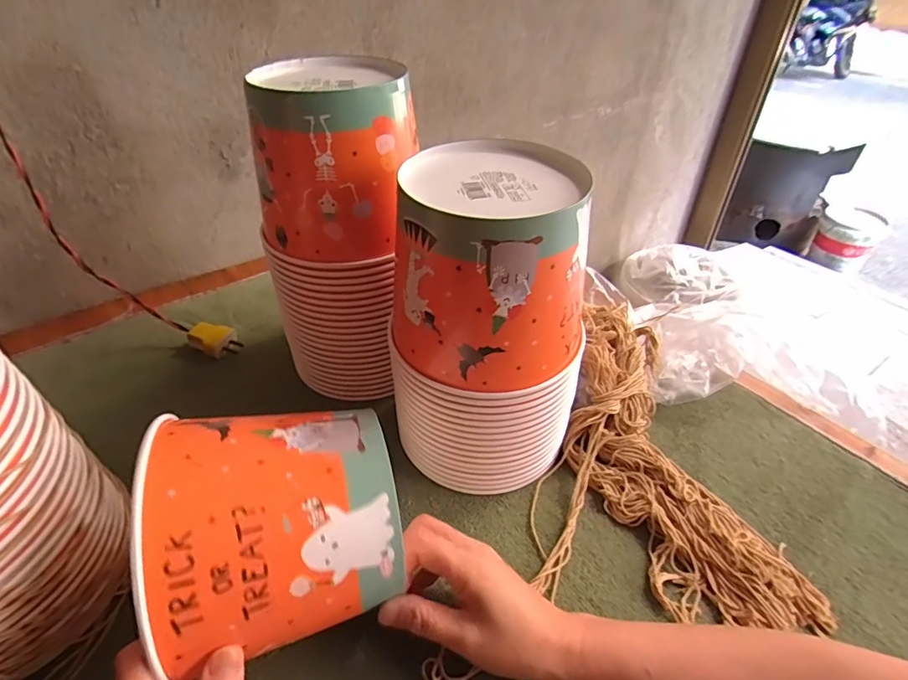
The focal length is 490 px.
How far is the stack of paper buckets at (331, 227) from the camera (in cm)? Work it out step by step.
Edges: (325, 56), (361, 400)
True span ~ 33.7 cm
Span in the image = sqrt((361 - 325)**2 + (400 - 56)**2) = 346 px
Distance = focal length * true span / span in the image = 490 * 33.7 / 346 = 47.7 cm
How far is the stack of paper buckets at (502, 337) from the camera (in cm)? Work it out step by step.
Edges: (496, 137), (478, 495)
True span ~ 29.5 cm
Span in the image = sqrt((496 - 478)**2 + (495 - 137)**2) = 358 px
Distance = focal length * true span / span in the image = 490 * 29.5 / 358 = 40.4 cm
